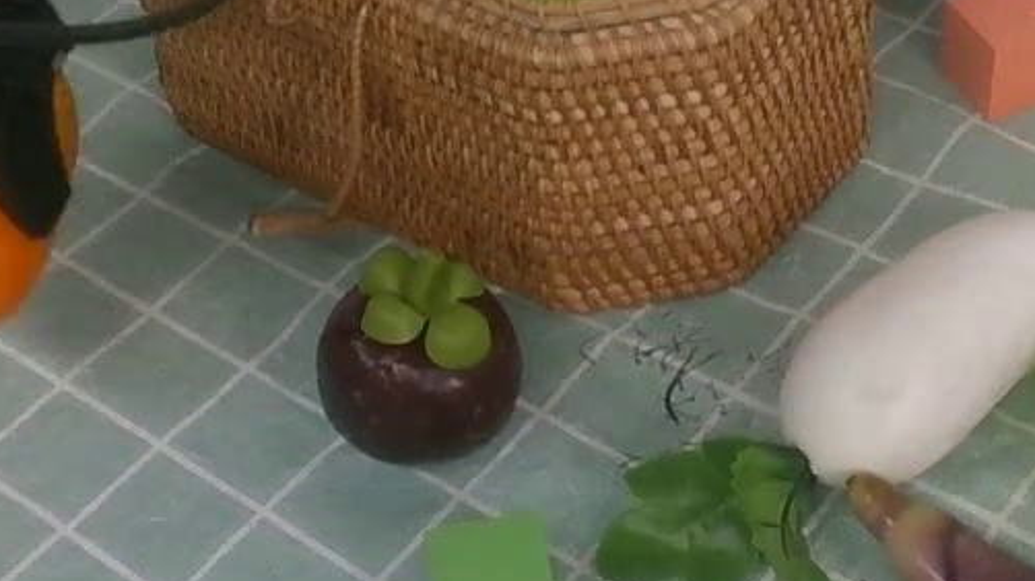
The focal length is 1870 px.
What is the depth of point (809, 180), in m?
0.653
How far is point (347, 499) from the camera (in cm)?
59.1
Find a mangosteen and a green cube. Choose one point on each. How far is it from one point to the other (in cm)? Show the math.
Mangosteen: pixel (413, 343), depth: about 56.8 cm
Green cube: pixel (487, 553), depth: about 53.0 cm
Difference across the image: about 6.2 cm
Depth difference = 56.8 - 53.0 = 3.8 cm
Total distance = sqrt(difference across the image^2 + depth difference^2) = sqrt(6.2^2 + 3.8^2) = 7.3 cm
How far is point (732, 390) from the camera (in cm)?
61.2
